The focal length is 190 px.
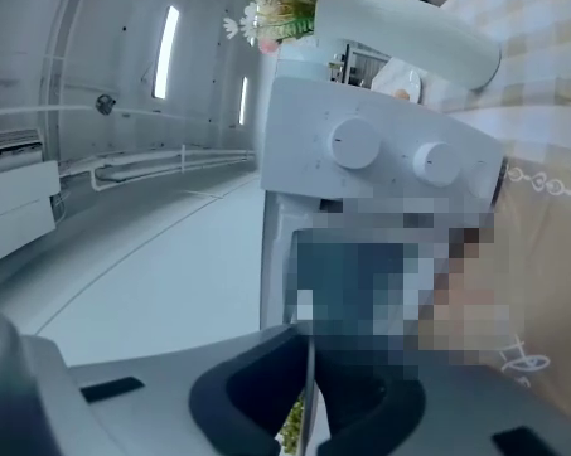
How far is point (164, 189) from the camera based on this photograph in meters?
2.669

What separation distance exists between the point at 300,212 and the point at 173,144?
3.829 metres

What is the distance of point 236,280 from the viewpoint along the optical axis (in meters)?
1.045

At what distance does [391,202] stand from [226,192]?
282.2 centimetres

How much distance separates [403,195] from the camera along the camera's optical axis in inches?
5.57

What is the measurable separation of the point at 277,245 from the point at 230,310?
0.770m

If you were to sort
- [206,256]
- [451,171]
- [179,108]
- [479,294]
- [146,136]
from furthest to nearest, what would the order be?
1. [179,108]
2. [146,136]
3. [206,256]
4. [479,294]
5. [451,171]

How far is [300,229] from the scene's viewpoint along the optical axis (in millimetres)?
198

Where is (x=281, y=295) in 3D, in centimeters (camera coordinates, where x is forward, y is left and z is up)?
(23.2, 0.6, -8.4)

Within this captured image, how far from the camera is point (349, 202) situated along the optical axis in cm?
15.6

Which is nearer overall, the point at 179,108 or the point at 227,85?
the point at 179,108

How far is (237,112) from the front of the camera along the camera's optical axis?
4.142 meters

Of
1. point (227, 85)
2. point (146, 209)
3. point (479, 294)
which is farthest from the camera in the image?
point (227, 85)

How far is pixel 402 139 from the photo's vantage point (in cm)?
12.3

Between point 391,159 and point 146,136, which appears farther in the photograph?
point 146,136

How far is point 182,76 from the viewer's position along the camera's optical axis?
105.55 inches

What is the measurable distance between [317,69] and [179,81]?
3.183 m

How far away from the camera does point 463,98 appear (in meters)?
0.173

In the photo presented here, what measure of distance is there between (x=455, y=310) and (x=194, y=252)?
137.4cm

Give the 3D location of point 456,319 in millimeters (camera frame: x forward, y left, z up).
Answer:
(163, -206, -113)

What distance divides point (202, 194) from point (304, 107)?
8.868 ft

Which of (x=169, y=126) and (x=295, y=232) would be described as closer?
(x=295, y=232)

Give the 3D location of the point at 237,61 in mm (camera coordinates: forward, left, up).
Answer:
(3645, 1234, 3890)
